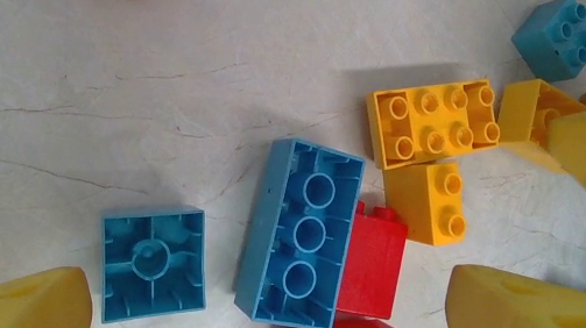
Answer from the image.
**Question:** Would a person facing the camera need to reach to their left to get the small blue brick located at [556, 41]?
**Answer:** yes

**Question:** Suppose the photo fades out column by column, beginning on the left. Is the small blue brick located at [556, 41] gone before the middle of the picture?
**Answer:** no

